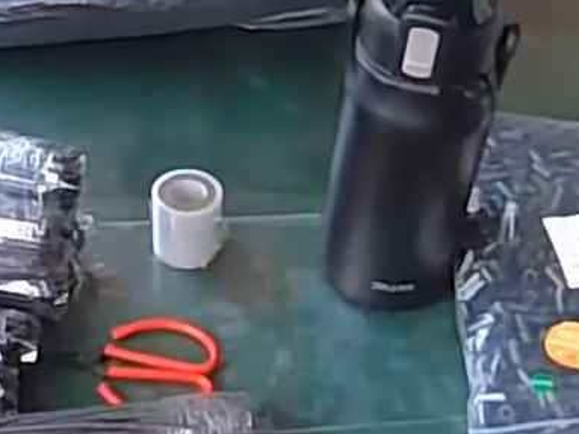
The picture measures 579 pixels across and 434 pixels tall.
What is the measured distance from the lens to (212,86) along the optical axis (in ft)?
2.653

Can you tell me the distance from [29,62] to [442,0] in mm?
451

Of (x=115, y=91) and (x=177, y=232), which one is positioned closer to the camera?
(x=177, y=232)

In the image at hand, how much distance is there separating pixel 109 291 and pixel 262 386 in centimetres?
13.4

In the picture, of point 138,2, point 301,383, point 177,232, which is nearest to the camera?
point 301,383

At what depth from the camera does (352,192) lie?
599 mm

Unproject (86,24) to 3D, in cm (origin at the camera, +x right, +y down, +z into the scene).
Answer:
(-17.4, -16.5, 78.6)

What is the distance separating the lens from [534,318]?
1.943 feet

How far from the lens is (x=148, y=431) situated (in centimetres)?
49.6

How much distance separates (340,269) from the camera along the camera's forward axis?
2.113ft

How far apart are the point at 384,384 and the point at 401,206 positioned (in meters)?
0.111

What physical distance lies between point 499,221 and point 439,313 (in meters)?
0.075

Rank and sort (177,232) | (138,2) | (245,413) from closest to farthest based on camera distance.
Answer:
(245,413) < (177,232) < (138,2)

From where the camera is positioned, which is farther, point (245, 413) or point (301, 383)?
point (301, 383)

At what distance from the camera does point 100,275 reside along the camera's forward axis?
63.2 cm

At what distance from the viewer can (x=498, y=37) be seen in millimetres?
520

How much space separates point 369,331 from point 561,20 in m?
0.528

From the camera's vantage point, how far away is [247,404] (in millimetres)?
522

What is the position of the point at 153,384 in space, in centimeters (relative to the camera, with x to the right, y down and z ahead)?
(-8.3, 10.3, 56.8)

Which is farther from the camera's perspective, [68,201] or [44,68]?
[44,68]

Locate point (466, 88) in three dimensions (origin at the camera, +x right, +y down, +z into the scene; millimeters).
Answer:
(97, -70, 515)

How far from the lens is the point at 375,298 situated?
64.1 centimetres

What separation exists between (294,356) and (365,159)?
0.438 ft
